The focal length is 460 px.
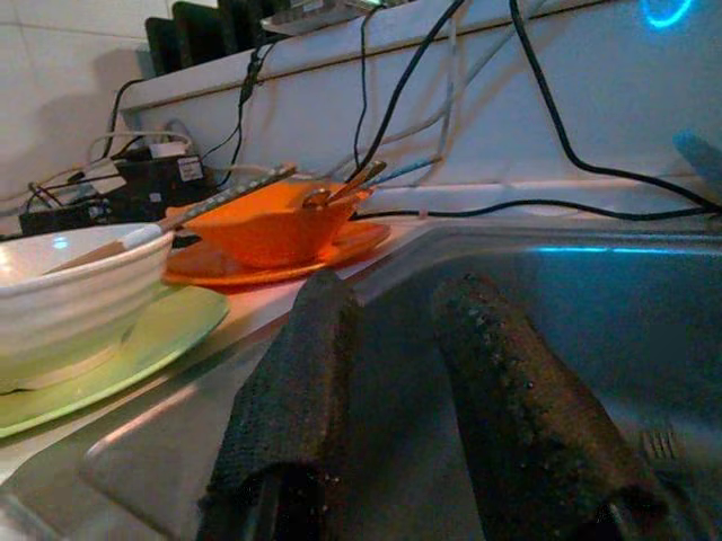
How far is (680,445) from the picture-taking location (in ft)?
1.196

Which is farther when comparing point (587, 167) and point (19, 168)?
point (19, 168)

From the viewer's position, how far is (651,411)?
0.379m

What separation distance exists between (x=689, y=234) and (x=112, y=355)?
16.53 inches

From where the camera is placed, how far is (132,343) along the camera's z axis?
26.8cm

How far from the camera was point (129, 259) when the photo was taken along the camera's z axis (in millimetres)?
225

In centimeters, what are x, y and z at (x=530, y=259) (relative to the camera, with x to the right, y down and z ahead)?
(15.1, -0.6, 39.9)

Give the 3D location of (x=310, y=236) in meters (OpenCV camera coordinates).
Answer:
(-0.042, -0.026, 0.390)

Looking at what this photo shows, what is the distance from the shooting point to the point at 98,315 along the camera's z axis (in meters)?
0.226

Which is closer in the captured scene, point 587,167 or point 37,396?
point 37,396

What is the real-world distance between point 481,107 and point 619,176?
160 millimetres

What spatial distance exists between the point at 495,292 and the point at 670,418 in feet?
1.261

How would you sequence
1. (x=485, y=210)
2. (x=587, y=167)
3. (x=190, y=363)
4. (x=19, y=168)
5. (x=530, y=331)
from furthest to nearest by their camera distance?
(x=19, y=168) → (x=485, y=210) → (x=587, y=167) → (x=190, y=363) → (x=530, y=331)

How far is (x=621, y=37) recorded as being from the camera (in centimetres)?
38.9

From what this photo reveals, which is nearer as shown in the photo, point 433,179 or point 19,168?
point 433,179

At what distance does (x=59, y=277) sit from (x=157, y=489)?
104mm

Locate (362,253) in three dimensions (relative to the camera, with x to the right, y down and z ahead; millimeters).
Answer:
(3, -13, 433)

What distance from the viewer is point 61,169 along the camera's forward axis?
74.3 centimetres

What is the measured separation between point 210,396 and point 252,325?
0.274ft

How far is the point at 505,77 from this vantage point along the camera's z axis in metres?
0.455

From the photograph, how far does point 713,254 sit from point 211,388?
36.2cm

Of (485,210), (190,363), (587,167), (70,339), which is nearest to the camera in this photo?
(70,339)

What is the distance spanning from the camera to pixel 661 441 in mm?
370
